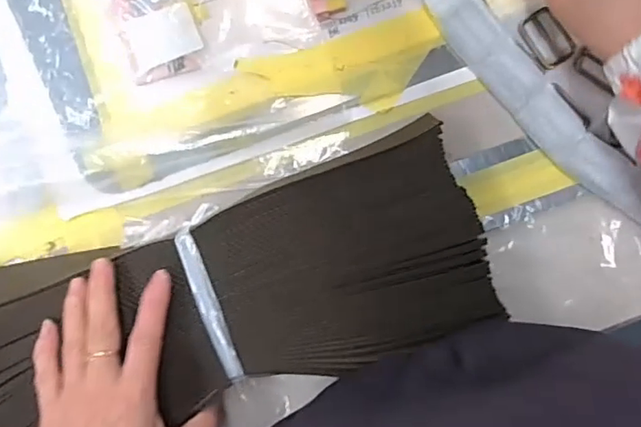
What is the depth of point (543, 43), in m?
0.406
